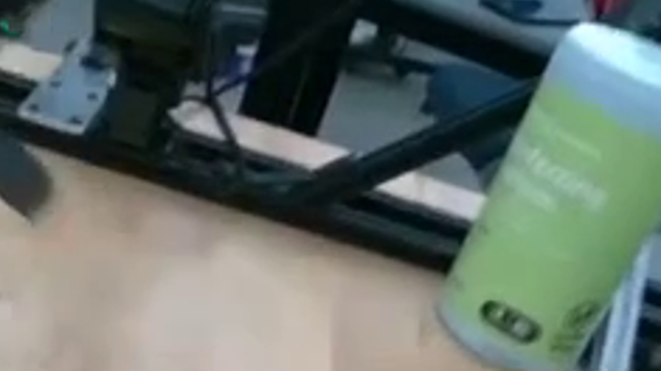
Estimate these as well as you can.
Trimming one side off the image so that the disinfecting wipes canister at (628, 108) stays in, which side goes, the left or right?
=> Left.
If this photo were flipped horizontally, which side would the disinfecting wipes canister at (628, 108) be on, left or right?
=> Left.
